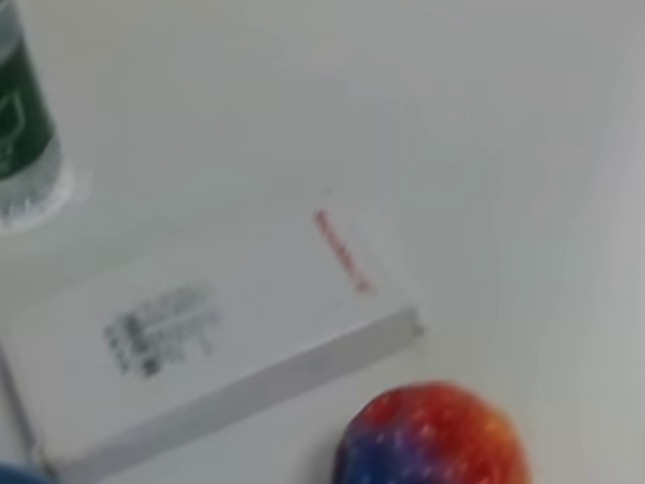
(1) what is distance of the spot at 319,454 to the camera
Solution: ~45.5 cm.
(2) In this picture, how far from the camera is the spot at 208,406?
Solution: ~45.0 cm.
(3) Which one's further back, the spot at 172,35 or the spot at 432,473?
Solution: The spot at 172,35.
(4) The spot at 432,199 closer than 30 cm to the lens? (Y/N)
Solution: N.
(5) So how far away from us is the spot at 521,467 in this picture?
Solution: ~39.4 cm.
